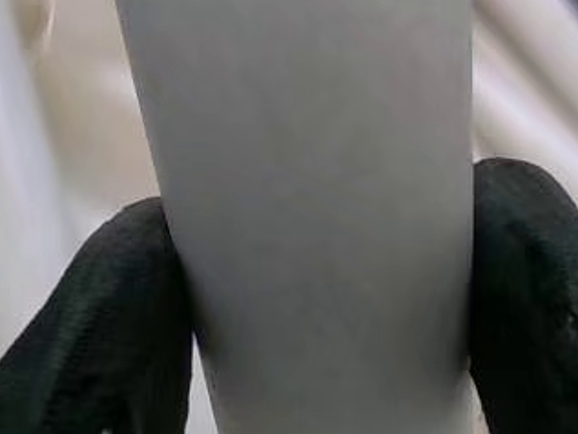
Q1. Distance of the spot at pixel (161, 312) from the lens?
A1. About 7.6 centimetres.

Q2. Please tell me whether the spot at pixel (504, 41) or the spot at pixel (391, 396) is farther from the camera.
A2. The spot at pixel (504, 41).

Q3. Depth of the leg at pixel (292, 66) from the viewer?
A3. About 6.4 centimetres.

